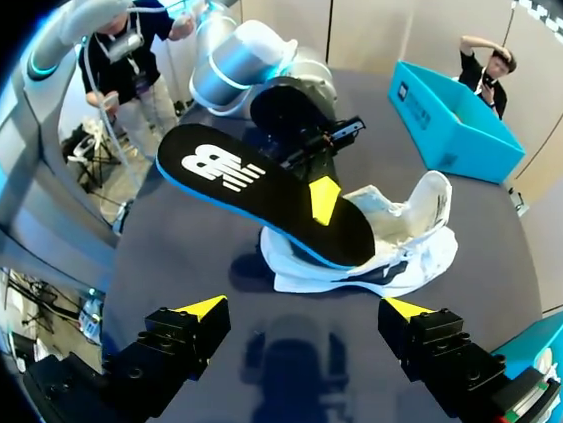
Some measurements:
the insole at [262, 192] camera range (cm): 14.4
depth to the shoe at [396, 249] (cm): 19.3
pixel [243, 66] ↔ the insole at [262, 192] distance (cm): 24.1
pixel [280, 227] distance to camera (cm): 14.2
pixel [339, 65] z distance from camera (cm): 128.2
